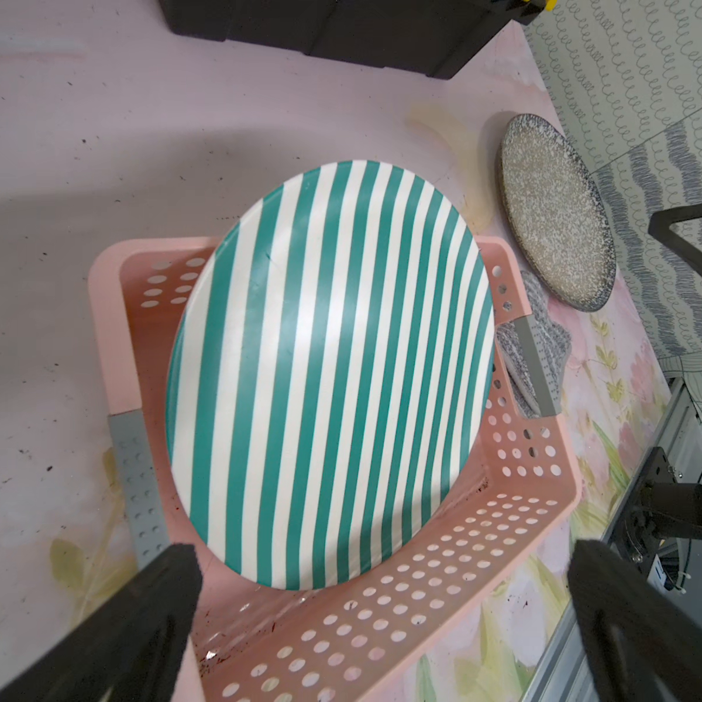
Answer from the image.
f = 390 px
Operator: For this frame, decide whether the end effector is aligned with the striped plate located at (327, 391) to within 0.03m. (Y/N)
Robot: N
Operator: Left or right: which way must the jaws travel to line up with the basket located at (316, 644)?
Robot: left
Operator: Is the gripper going to be short of the striped plate located at (327, 391) even after moving 0.07m in the direction it points? (Y/N)
Robot: Y
Operator: How far forward must the end effector still travel before its fingertips come level with the basket located at (316, 644) (meters)? Just the number.
Robot: 0.057
